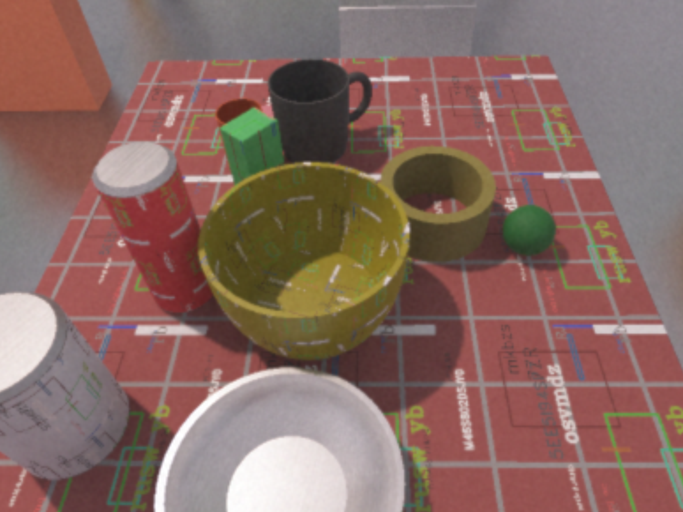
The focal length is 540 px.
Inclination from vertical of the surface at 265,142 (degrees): 0
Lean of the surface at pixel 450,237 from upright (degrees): 0
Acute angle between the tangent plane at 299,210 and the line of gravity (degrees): 11
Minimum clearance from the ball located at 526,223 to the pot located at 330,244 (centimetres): 9.9
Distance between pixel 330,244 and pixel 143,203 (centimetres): 16.9
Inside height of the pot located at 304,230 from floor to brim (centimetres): 8.0
